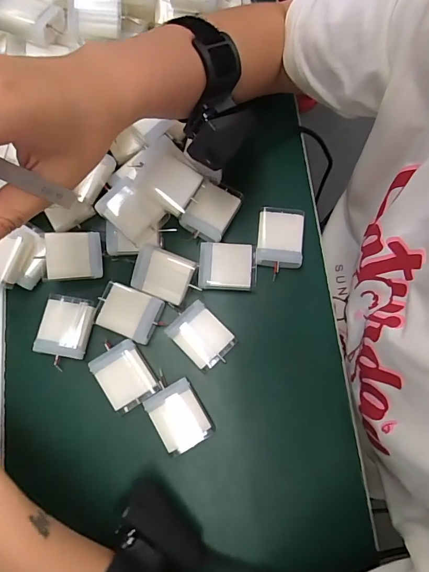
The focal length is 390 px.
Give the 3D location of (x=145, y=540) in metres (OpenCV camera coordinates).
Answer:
(-0.048, 0.178, 0.272)

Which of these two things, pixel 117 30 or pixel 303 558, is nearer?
pixel 303 558

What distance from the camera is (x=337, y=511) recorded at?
1.011 ft

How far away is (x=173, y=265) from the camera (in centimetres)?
33.1

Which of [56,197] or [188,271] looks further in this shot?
[188,271]

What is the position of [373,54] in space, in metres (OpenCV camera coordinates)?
(0.108, -0.158, 0.265)

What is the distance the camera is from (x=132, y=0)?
376 mm

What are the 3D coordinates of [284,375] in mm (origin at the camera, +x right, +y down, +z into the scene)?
(62, 79, 343)

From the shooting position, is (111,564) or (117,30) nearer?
(111,564)

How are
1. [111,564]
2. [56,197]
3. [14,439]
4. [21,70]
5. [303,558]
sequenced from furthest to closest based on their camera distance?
1. [14,439]
2. [303,558]
3. [111,564]
4. [56,197]
5. [21,70]

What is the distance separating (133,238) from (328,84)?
20.2 cm

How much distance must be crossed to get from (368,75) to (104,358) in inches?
11.62

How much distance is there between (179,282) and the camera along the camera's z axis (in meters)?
0.333

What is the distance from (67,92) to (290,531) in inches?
13.28

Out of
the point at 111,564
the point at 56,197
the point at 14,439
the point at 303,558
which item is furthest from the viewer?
the point at 14,439

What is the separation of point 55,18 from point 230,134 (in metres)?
0.204

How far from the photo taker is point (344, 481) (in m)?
0.314

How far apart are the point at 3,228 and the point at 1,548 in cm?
18.4

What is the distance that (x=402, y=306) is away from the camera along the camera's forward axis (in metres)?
0.285

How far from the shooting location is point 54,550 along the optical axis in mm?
233

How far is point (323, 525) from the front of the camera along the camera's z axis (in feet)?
1.000

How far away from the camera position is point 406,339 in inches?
9.67

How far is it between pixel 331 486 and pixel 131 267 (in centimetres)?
24.8
